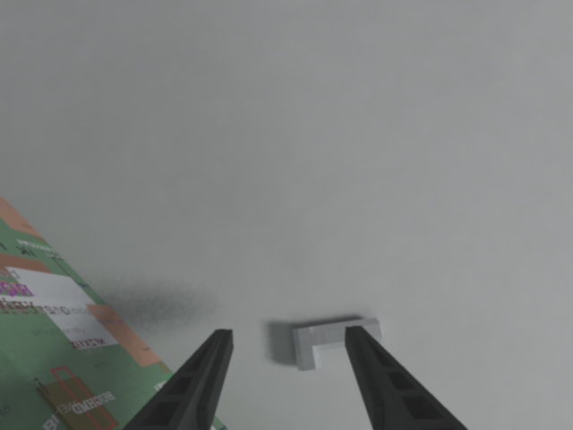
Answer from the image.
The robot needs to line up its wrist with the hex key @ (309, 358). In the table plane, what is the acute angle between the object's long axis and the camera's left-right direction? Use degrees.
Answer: 8°.
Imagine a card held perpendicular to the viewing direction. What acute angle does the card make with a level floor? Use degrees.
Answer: 18°.
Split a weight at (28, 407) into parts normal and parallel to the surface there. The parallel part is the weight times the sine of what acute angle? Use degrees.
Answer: 0°.
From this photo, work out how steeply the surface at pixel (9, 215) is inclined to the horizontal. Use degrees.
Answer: 90°.
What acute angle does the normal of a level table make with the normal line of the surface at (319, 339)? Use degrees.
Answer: 1°.
